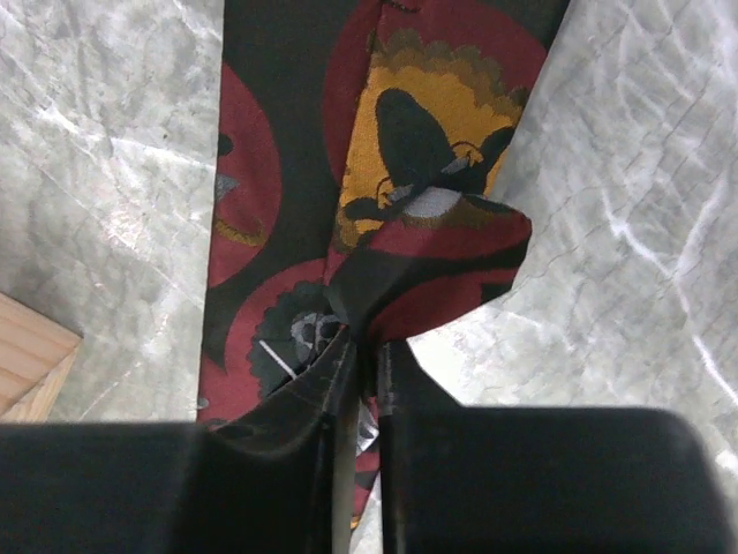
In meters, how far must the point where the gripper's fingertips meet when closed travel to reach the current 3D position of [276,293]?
0.031

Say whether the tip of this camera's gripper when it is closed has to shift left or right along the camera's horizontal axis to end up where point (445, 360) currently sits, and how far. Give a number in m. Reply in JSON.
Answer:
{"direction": "right", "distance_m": 0.023}

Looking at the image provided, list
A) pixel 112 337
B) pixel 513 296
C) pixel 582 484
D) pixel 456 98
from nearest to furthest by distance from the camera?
1. pixel 582 484
2. pixel 456 98
3. pixel 513 296
4. pixel 112 337

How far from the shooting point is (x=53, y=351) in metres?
0.157

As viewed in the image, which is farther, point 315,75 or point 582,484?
point 315,75

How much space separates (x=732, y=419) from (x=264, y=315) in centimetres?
15.2

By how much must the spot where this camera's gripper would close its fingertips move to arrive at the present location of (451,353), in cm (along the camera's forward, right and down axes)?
(0.5, 2.4, 0.6)

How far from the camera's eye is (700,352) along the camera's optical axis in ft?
0.472

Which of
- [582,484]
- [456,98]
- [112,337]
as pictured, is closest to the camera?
[582,484]

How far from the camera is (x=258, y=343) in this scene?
15.9 cm

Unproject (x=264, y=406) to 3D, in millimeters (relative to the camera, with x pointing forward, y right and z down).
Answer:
(88, -18, 23)

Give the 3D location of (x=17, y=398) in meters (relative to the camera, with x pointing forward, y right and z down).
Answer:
(0.142, -0.097, 0.034)

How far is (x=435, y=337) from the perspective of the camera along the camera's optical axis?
152mm

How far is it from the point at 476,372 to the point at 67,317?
0.132m

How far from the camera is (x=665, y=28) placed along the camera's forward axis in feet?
0.355

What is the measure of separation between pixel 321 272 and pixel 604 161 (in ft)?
0.267

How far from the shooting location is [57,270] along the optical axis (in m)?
0.157

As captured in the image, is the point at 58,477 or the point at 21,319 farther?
the point at 21,319

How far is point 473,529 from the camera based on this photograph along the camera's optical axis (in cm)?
2.9

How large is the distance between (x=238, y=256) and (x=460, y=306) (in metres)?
0.065

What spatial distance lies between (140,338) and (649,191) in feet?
0.517

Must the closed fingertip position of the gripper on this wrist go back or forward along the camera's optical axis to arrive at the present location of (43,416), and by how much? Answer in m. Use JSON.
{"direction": "forward", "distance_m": 0.030}

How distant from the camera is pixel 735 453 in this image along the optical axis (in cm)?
16.0

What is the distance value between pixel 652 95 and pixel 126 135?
5.24 inches

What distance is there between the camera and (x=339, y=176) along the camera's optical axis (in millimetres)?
132

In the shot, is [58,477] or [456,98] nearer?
[58,477]

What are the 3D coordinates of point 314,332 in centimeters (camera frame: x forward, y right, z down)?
(15.4, -1.7, 1.7)
